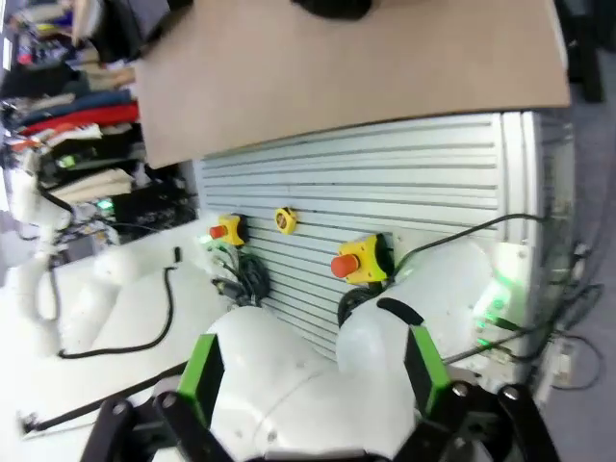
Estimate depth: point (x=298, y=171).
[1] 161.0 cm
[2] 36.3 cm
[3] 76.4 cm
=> [3]
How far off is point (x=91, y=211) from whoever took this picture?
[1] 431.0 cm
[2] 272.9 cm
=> [2]
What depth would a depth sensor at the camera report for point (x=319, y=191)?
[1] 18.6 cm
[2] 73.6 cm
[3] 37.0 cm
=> [2]
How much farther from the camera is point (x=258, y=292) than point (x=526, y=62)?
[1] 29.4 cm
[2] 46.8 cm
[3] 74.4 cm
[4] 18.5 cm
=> [3]
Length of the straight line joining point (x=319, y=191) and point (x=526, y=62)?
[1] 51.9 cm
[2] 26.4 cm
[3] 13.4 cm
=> [1]
